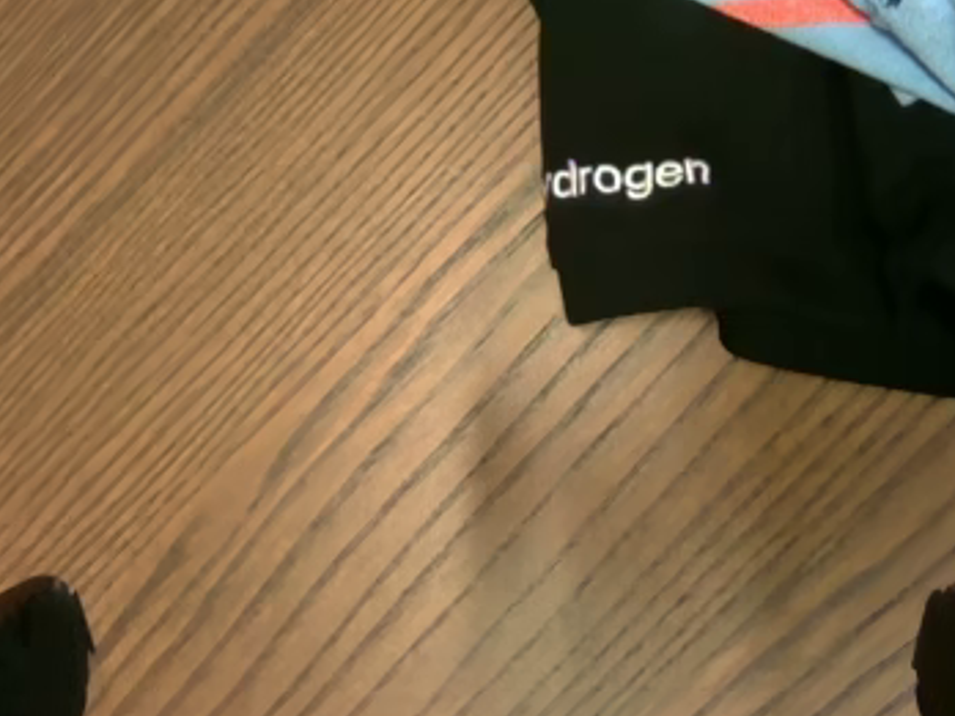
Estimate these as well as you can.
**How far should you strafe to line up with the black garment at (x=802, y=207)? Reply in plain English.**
Roughly 7.2 centimeters to the right for the black garment at (x=802, y=207).

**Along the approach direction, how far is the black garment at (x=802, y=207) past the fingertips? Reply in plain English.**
About 13.3 centimeters along the axis.

